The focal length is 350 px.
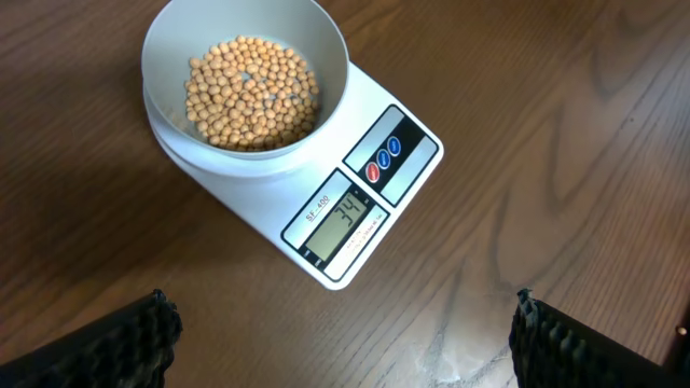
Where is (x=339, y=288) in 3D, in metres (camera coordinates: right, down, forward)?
(-0.007, 0.068, 0.254)

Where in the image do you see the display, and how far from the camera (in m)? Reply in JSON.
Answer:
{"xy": [343, 220], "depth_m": 0.263}

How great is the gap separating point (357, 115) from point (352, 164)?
41mm

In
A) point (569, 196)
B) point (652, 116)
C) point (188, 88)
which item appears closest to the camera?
point (188, 88)

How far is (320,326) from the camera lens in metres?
0.260

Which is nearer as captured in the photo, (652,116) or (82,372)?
(82,372)

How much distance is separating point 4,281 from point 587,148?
0.487m

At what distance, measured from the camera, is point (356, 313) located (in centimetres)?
26.6

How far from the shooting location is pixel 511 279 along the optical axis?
0.294m

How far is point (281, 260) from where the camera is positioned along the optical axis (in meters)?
0.266

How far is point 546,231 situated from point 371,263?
0.163 metres

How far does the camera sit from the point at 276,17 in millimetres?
245

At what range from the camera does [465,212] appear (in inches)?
11.87

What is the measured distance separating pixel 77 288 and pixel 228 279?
10.0 cm

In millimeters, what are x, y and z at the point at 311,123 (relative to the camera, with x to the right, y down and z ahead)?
(-26, -50, 247)

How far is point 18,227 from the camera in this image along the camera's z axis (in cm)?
24.1

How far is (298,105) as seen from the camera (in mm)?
248

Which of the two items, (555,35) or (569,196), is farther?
(555,35)
